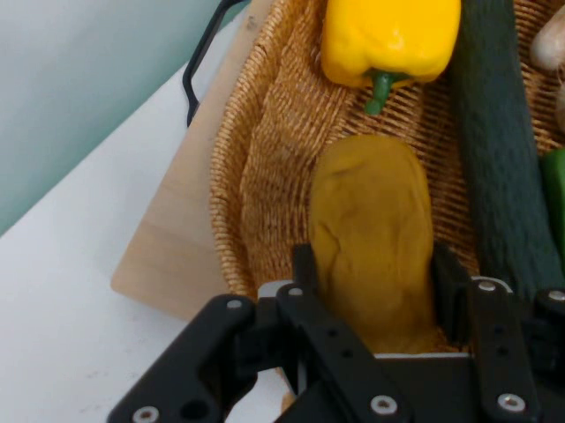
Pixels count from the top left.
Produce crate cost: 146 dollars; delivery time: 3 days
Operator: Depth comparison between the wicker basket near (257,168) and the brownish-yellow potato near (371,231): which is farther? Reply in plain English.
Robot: The wicker basket is deeper.
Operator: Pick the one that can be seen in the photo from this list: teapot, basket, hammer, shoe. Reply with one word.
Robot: Basket
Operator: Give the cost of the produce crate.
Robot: 146 dollars
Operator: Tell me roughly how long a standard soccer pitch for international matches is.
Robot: A soccer pitch for international matches is about 100 to 110 meters long.
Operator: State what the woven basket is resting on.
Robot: A light wooden board
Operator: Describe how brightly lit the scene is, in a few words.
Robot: Fairly bright, with soft light
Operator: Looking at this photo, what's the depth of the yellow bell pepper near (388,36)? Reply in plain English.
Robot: Approximately 27.3 centimeters.
